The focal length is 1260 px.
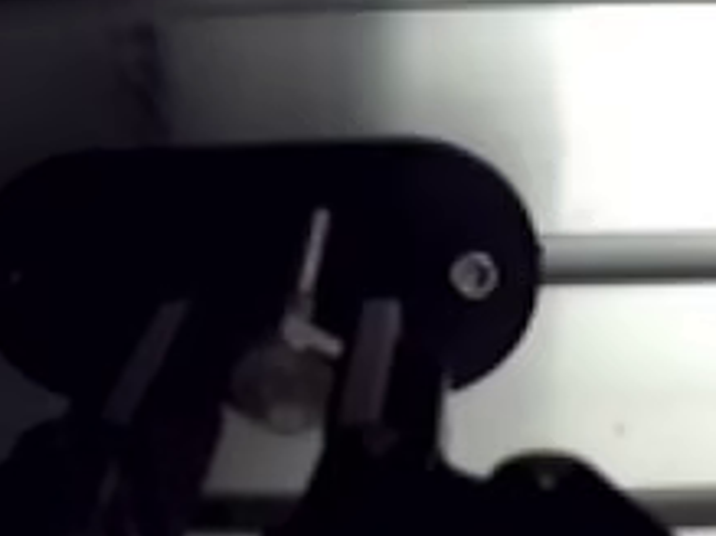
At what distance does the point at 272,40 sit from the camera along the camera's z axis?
0.22 metres

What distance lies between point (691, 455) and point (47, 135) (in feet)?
0.44

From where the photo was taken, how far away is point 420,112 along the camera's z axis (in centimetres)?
21.7

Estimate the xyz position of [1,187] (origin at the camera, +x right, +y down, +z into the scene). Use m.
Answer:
(-0.068, -0.015, 0.232)

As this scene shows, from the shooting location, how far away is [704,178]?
0.21 m

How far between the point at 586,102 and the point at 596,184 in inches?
0.57

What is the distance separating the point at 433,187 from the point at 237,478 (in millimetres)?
71

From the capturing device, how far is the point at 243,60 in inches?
8.62

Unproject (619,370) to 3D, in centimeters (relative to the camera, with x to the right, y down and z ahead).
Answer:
(4.7, 1.9, 22.5)

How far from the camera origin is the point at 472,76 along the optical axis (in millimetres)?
214

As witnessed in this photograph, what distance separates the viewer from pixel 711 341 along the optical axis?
0.726 ft

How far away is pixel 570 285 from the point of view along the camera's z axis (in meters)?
0.22

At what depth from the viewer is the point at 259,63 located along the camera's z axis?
8.61 inches

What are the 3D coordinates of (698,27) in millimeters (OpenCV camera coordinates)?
(58, -41, 206)

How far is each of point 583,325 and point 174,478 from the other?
9.4cm

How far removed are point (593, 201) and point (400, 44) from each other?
4.3 cm

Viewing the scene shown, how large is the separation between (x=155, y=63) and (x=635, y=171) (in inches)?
3.44

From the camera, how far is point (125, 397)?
150 millimetres
